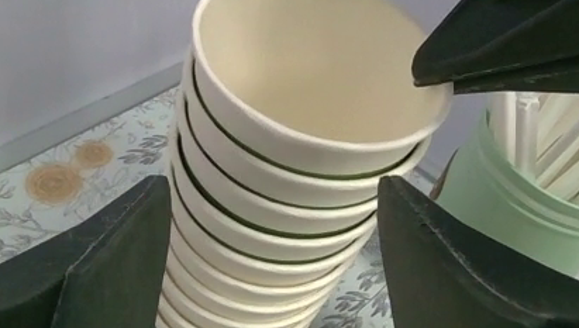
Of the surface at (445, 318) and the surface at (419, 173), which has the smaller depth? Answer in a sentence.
Between the surface at (445, 318) and the surface at (419, 173), the one more in the foreground is the surface at (445, 318).
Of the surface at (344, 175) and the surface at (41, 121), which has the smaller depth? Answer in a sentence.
Between the surface at (344, 175) and the surface at (41, 121), the one more in the foreground is the surface at (344, 175).
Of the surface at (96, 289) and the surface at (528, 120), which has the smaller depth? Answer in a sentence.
Between the surface at (96, 289) and the surface at (528, 120), the one more in the foreground is the surface at (96, 289).
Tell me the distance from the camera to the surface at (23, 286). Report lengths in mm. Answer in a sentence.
Looking through the camera, the surface at (23, 286) is about 80 mm away.
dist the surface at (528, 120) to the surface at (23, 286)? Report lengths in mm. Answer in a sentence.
The 3D distance between the surface at (528, 120) and the surface at (23, 286) comes to 302 mm.
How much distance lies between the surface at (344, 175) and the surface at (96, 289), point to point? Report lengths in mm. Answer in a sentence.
The real-world distance between the surface at (344, 175) and the surface at (96, 289) is approximately 110 mm.
